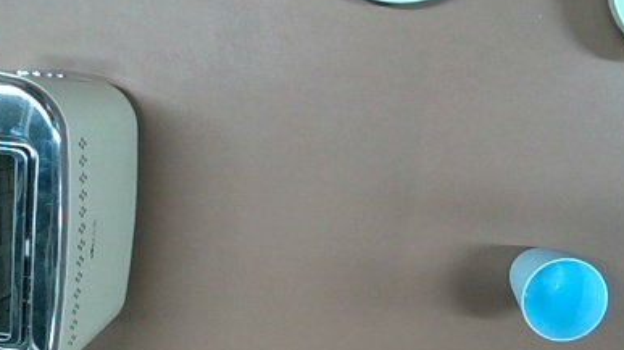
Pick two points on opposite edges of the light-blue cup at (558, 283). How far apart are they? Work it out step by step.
Physical span ≈ 8.0 cm
Edge pixels: (558, 252), (558, 341)
Apparent span = 341 − 252 = 89 px
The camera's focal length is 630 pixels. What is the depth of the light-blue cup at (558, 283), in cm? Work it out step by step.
Distance from the camera = focal length × physical span ÷ apparent span = 630 × 8.0 ÷ 89 = 56.6 cm
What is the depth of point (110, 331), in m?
0.650
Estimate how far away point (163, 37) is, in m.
0.606
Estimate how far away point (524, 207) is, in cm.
62.6
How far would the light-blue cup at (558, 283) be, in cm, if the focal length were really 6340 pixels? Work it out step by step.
Distance from the camera = focal length × physical span ÷ apparent span = 6340 × 8.0 ÷ 89 = 569.9 cm
